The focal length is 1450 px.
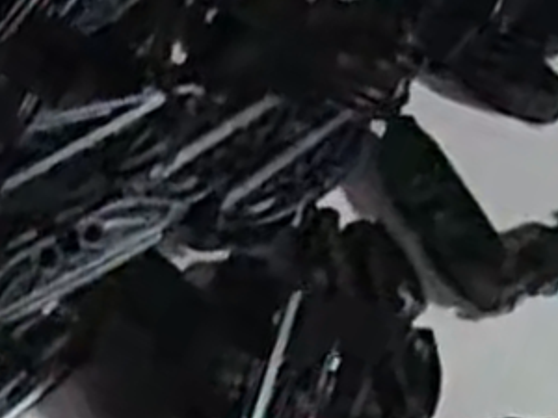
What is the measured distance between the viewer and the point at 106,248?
0.427 m

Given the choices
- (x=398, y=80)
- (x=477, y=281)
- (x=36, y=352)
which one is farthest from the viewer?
(x=398, y=80)

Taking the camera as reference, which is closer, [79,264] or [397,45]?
[79,264]

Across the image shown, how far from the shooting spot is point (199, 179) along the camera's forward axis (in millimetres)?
459

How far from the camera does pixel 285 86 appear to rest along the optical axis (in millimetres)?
494

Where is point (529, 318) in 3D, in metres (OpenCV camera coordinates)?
(0.077, 0.034, 0.461)

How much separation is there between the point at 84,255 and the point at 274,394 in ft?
0.228

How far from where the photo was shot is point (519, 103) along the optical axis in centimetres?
51.8

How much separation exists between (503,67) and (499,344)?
0.373ft

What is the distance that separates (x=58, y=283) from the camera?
0.418 metres

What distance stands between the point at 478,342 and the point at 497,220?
1.99 inches

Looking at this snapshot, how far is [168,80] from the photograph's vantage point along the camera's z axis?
1.554 feet

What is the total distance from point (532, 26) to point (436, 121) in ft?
0.166

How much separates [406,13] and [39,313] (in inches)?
7.18

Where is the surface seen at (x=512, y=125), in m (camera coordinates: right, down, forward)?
(0.081, -0.029, 0.516)

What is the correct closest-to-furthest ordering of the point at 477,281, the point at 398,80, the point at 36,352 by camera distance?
the point at 36,352 < the point at 477,281 < the point at 398,80

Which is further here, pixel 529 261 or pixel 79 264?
pixel 529 261

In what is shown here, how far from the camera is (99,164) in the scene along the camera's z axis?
0.444m

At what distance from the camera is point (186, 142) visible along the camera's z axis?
464 mm

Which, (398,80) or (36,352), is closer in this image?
(36,352)

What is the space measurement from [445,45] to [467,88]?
0.017 meters

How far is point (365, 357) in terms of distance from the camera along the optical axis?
434 mm

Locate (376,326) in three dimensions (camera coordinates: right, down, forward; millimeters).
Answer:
(29, 35, 444)
